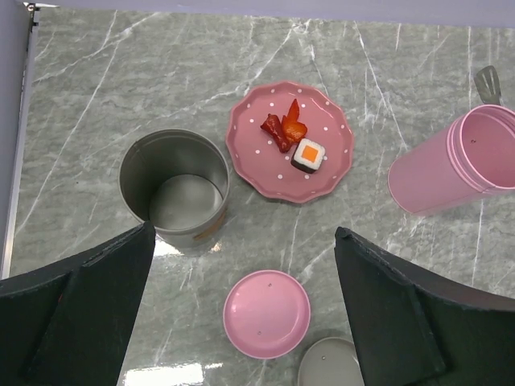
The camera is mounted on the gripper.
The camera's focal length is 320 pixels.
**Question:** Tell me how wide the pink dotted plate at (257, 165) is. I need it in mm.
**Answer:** 191 mm

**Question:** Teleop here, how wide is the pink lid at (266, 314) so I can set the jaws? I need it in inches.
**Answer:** 4.4 in

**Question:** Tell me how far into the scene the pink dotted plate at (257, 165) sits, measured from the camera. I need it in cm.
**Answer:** 47.1 cm

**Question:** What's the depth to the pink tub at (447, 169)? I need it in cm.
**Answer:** 38.2 cm

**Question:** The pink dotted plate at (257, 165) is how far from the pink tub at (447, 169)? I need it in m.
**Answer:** 0.248 m

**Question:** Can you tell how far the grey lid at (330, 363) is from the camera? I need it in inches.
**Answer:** 16.4 in

